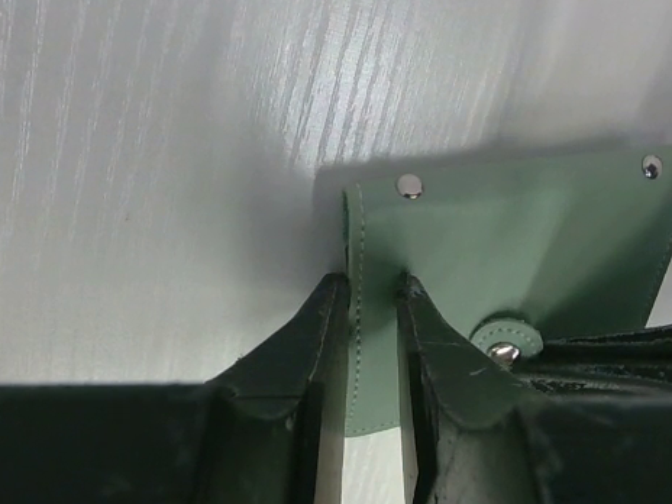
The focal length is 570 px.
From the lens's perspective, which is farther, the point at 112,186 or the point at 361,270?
the point at 361,270

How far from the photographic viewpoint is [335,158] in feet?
0.432

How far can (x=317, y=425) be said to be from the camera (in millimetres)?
68

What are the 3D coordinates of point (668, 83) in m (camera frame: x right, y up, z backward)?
(0.097, 0.049, -0.157)

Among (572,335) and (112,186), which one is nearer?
(112,186)

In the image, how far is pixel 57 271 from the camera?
0.122 meters

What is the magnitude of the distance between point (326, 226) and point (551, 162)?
5.9cm

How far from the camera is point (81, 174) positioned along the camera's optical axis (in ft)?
0.375

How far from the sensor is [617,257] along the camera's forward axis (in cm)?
15.8

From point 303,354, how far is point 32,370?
0.073 m

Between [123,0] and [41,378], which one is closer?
[123,0]

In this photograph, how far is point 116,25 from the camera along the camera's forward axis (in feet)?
0.341

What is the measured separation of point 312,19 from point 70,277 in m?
0.075

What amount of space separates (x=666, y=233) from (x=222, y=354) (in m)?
0.131

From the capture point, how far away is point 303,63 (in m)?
0.119

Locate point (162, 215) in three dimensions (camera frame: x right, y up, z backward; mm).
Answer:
(-37, 8, -124)

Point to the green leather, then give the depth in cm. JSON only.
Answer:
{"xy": [551, 229], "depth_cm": 14.6}

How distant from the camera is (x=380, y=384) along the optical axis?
160 millimetres
